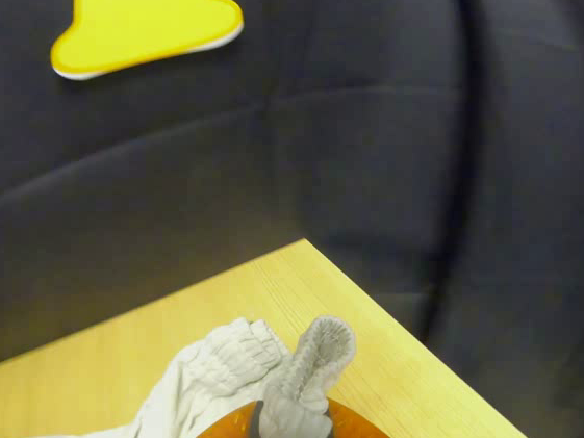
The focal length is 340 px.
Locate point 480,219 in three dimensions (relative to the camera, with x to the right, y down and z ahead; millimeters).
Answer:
(257, -8, 406)

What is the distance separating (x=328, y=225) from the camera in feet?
1.436

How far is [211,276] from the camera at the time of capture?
391 mm

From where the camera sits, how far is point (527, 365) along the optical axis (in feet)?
1.355

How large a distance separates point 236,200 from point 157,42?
0.201 m

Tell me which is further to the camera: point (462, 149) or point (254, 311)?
point (462, 149)

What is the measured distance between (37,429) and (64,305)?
17.1 cm

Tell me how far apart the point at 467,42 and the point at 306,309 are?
1.315ft

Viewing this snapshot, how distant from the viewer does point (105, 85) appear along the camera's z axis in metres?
0.219

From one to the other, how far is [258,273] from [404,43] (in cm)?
34.4

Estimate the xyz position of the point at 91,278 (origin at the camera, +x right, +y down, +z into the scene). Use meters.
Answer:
(-0.221, 0.067, 0.314)

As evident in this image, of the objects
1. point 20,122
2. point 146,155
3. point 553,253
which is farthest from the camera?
point 553,253

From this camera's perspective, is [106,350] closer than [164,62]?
No

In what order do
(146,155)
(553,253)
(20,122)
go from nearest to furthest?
(20,122)
(146,155)
(553,253)

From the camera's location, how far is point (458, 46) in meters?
0.316

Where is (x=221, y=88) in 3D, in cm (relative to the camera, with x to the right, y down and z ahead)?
(-6.1, -13.2, 27.2)

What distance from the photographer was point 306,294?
31.8 cm

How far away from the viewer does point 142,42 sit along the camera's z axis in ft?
0.695

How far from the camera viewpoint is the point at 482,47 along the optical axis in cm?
30.6

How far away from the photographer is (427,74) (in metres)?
0.332

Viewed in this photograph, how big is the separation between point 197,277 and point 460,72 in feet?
1.420

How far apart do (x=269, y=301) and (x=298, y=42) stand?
288mm

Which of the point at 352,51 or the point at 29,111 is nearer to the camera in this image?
the point at 29,111
